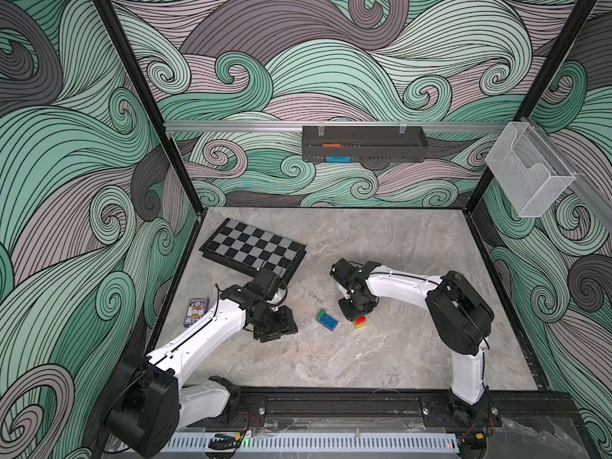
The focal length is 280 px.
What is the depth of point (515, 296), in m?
1.00
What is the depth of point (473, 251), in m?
1.09
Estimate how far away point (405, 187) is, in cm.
120.4
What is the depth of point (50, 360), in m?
0.59
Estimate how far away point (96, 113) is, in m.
0.72
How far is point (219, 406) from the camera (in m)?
0.61
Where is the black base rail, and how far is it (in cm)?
(267, 409), 75.6 cm
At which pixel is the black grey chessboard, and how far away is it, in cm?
(258, 253), 103.5 cm
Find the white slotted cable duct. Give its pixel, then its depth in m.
(415, 442), 0.711 m
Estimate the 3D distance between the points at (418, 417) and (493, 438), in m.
0.18
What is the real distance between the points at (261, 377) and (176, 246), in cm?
60.6
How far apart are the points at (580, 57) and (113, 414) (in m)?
1.27
